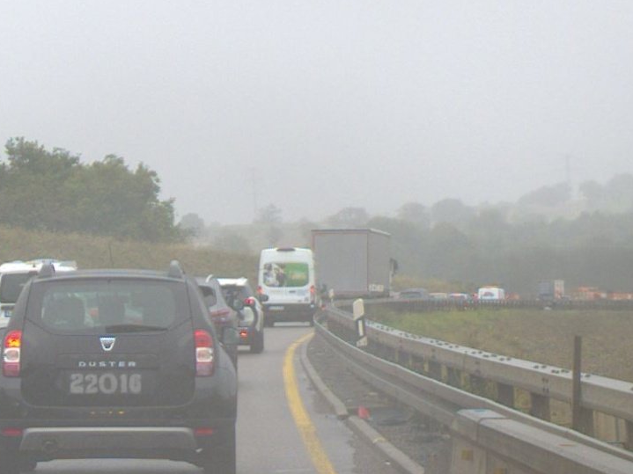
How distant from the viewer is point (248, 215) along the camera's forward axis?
1695 cm

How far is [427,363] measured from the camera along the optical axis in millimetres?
17042

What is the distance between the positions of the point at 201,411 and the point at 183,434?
0.23 metres

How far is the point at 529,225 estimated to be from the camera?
55.7ft

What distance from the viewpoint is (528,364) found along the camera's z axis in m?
17.0

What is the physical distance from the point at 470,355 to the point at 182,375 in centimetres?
403

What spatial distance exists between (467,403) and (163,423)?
3.95 m

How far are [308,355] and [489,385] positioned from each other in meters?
1.03

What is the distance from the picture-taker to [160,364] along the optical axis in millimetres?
20508

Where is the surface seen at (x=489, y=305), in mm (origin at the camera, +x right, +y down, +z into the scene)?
(966, 383, 16935)

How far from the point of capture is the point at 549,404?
55.6 feet

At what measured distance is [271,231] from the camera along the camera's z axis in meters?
17.0

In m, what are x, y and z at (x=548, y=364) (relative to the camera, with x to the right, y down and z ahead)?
(1.30, 0.71, 16.97)

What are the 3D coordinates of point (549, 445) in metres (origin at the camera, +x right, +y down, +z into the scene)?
(1.30, 1.16, 16.93)

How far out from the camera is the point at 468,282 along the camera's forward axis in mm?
16973

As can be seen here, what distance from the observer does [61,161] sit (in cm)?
2038
